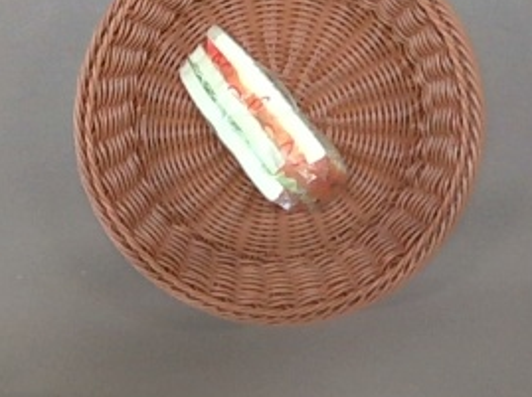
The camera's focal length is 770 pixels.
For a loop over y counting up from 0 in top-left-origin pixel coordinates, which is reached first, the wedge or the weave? The wedge.
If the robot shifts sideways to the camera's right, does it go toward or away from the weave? Away from.
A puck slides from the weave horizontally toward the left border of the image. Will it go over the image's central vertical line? No.
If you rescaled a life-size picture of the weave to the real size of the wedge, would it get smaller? Yes.
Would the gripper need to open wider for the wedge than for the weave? No.
